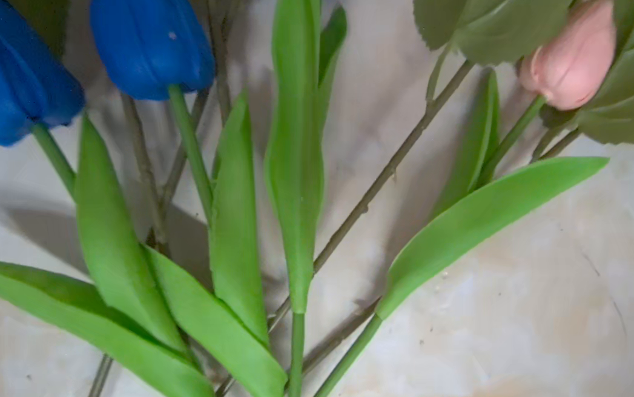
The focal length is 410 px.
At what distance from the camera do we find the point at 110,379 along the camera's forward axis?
175 millimetres

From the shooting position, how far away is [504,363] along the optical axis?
0.627ft

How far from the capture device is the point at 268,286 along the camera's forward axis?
0.598 feet

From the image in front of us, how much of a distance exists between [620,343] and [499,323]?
7.3cm

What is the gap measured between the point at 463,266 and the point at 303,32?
0.404 ft

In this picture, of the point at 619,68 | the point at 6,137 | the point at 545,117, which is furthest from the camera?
the point at 545,117

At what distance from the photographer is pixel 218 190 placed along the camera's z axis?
15.4 cm

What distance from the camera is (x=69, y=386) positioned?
0.174m

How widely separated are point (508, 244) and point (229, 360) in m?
0.139

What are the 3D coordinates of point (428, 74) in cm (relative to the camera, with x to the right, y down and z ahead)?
(5.4, -5.4, 19.2)

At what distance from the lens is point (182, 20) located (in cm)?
14.2

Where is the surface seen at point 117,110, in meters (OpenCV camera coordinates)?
(-0.080, -0.033, 0.180)

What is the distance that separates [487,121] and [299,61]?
0.090m

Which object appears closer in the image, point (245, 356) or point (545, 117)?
point (245, 356)

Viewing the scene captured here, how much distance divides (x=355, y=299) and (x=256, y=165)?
0.072 metres

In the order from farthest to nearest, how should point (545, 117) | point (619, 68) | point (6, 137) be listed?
point (545, 117) > point (619, 68) > point (6, 137)

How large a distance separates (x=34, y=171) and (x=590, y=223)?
25.5 centimetres

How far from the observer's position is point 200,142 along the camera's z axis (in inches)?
7.18

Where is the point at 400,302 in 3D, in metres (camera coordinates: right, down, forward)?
(0.037, 0.042, 0.171)

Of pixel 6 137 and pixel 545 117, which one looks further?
pixel 545 117

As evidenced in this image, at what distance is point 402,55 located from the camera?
192mm

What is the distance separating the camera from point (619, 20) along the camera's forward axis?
0.173 m

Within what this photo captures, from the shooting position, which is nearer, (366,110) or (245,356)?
(245,356)
